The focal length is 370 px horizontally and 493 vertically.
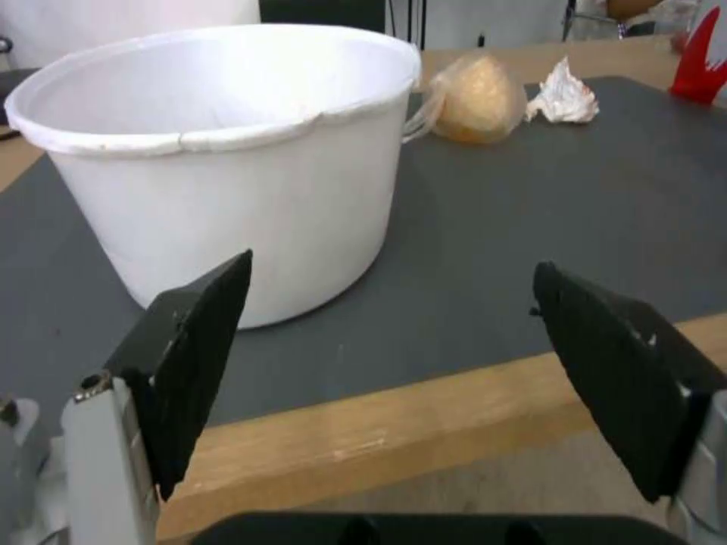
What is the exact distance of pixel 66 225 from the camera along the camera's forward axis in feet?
0.926

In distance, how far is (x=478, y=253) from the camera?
10.13 inches

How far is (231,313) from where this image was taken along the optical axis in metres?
0.112

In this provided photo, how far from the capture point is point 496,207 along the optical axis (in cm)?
29.9

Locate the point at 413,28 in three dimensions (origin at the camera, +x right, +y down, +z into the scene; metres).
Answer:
(0.344, -1.253, 2.492)

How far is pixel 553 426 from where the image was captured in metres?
0.181

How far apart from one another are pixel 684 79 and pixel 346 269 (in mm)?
565

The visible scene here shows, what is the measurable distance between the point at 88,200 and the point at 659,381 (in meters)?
0.213

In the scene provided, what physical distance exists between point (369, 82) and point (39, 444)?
25.9cm

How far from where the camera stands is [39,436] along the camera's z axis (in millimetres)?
76

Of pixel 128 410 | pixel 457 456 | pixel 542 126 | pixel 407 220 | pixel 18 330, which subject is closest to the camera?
pixel 128 410

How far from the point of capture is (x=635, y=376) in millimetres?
84

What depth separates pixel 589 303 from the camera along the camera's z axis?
0.098 metres

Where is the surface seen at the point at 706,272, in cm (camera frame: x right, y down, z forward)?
(22.5, -0.1, 23.9)

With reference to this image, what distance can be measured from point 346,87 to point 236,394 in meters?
0.206

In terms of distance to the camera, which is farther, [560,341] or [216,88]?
[216,88]

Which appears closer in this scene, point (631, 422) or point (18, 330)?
point (631, 422)

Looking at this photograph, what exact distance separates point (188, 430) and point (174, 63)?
0.919 ft

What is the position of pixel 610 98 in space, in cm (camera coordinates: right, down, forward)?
(33.7, -18.0, 49.6)

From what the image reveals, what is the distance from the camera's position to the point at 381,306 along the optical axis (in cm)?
22.1

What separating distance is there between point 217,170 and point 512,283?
7.07 inches

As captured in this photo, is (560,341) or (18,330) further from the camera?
(18,330)

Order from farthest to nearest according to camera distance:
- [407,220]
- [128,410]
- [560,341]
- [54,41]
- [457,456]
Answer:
1. [54,41]
2. [407,220]
3. [457,456]
4. [560,341]
5. [128,410]
